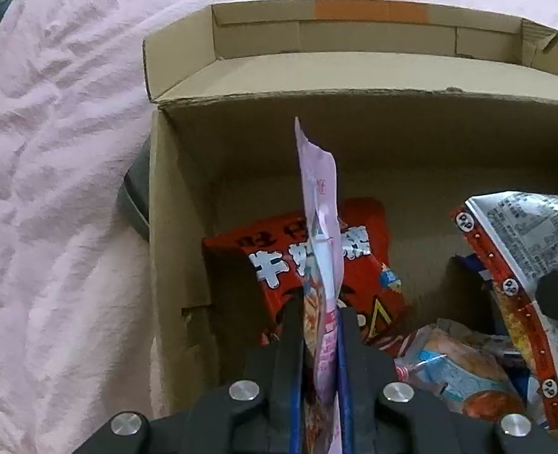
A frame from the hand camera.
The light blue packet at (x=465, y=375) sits 159 mm from the camera.
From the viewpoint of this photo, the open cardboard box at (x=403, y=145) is 197 mm away.
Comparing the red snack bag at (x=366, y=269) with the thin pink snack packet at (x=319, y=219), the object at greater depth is the red snack bag.
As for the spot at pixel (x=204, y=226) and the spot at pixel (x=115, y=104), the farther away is the spot at pixel (x=115, y=104).
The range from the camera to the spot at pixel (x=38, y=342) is 234 mm.
